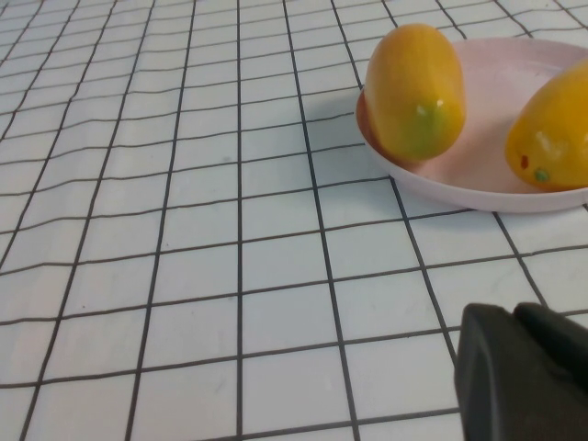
deeper of the surface at (503,348) and the surface at (346,426):
The surface at (346,426)
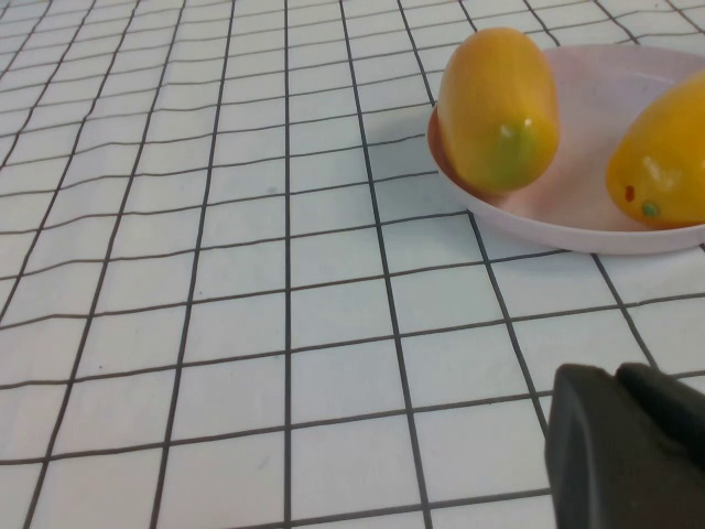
deeper of the surface at (651,413) and the surface at (175,201):
The surface at (175,201)
